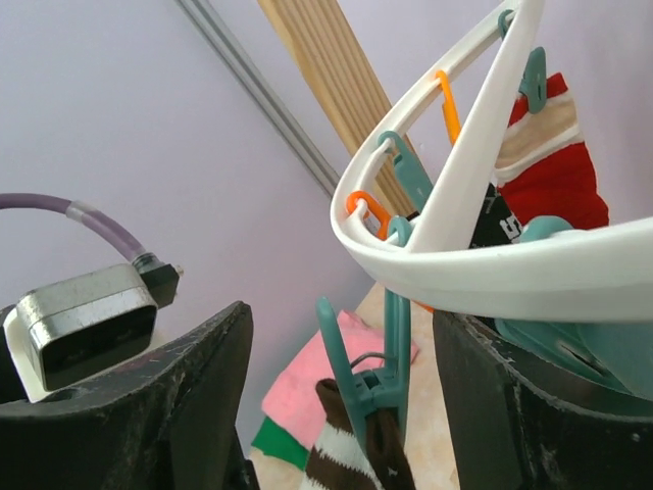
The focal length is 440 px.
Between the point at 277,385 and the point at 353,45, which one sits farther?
the point at 277,385

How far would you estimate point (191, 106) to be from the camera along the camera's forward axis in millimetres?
729

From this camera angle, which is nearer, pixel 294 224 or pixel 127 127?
pixel 127 127

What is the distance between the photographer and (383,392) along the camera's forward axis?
0.462 ft

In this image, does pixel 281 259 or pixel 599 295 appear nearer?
pixel 599 295

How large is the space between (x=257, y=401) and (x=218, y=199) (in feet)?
1.256

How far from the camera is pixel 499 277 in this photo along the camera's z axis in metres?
0.111

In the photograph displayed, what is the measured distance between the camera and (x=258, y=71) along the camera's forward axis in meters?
0.764

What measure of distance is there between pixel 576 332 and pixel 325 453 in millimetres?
92

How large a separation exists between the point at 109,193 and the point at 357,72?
499 millimetres

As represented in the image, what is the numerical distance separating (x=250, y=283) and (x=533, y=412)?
76.3 cm

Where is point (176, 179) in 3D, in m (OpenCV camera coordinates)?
(-0.241, -0.106, 0.726)

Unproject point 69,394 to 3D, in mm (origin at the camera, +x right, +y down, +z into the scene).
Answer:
(-44, 26, 77)

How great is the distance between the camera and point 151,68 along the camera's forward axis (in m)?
0.692

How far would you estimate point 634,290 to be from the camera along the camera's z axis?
0.090 meters

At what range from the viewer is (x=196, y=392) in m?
0.096

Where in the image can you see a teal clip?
(374, 387)

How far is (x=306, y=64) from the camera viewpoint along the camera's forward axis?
0.302 meters

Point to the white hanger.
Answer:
(535,265)
